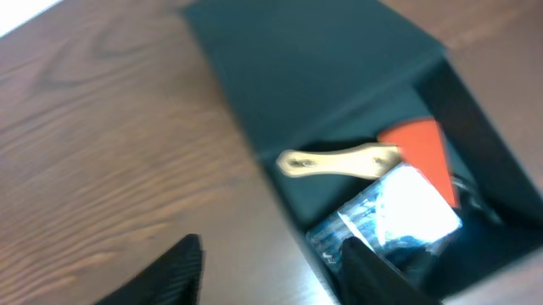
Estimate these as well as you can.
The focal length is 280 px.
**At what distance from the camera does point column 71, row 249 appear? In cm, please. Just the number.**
34.3

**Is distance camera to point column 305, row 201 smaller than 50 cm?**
Yes

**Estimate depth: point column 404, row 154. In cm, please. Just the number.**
29.5

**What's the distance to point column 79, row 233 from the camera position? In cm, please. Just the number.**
34.4

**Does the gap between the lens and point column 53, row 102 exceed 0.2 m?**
Yes

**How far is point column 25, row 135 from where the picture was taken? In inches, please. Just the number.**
14.4

